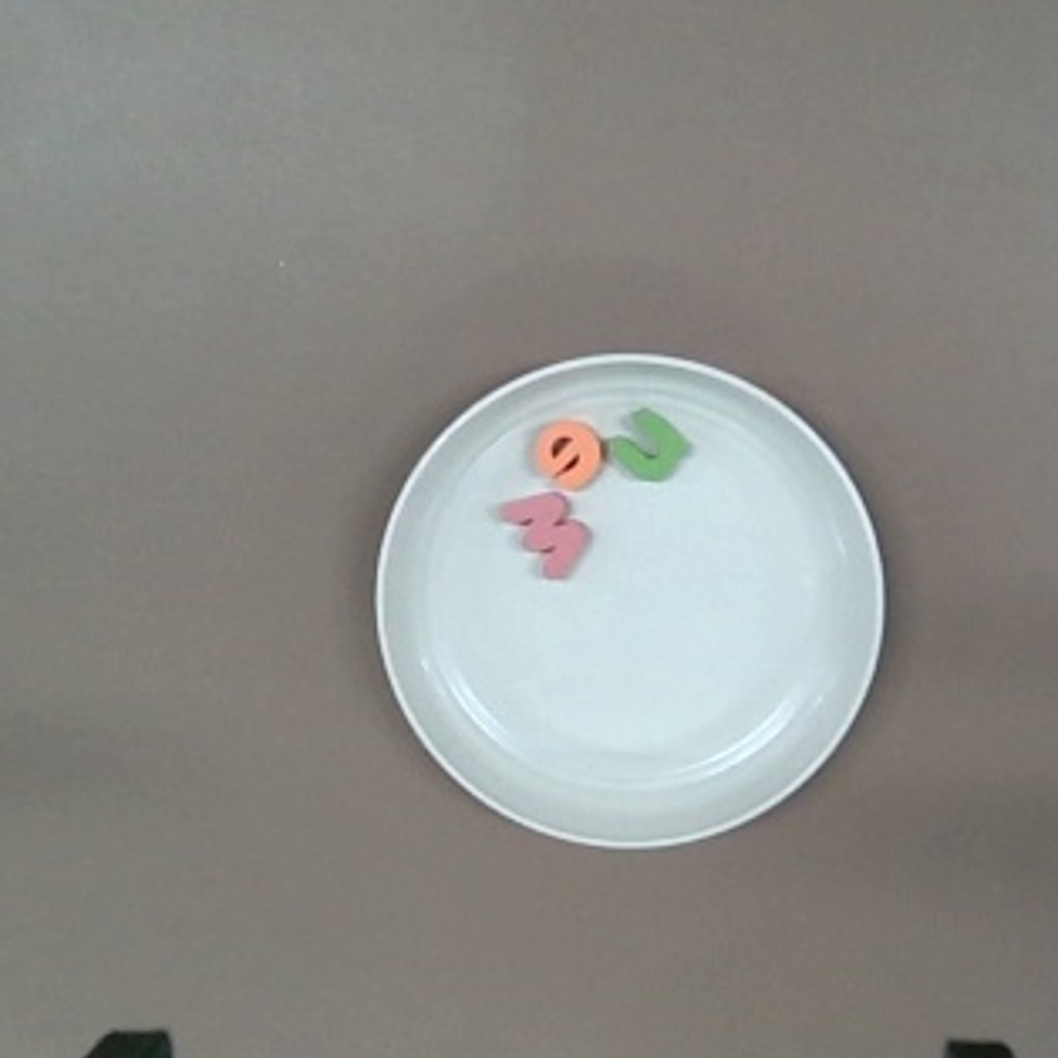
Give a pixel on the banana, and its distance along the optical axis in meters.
I can't spot any banana.

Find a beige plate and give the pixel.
<651, 695>

